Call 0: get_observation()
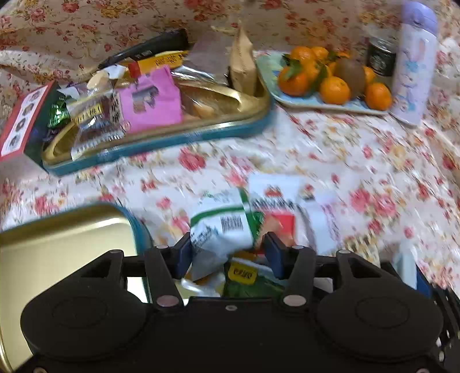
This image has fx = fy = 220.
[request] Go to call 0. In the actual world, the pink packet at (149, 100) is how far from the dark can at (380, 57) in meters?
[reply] 0.333
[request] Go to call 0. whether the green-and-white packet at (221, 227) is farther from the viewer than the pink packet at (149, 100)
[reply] no
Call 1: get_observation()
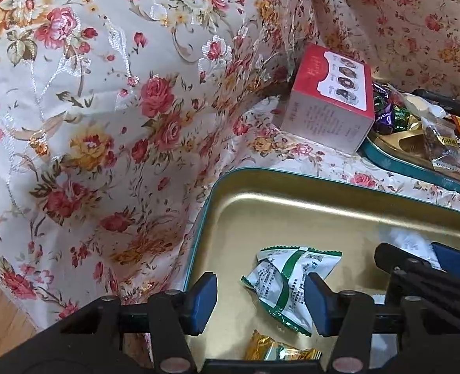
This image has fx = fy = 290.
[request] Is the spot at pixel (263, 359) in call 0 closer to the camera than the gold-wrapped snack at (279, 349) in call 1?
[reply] yes
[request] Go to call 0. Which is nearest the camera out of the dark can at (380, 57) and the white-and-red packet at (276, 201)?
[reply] white-and-red packet
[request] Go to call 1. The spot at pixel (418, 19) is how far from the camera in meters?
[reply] 0.300
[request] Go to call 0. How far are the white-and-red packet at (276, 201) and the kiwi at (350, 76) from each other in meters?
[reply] 0.202
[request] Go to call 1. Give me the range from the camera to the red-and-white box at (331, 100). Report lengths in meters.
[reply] 0.291
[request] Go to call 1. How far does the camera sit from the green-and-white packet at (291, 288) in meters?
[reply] 0.180
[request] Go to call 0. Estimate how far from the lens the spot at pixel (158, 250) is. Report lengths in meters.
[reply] 0.094
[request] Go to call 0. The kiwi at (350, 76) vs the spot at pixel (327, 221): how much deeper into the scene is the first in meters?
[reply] 0.057
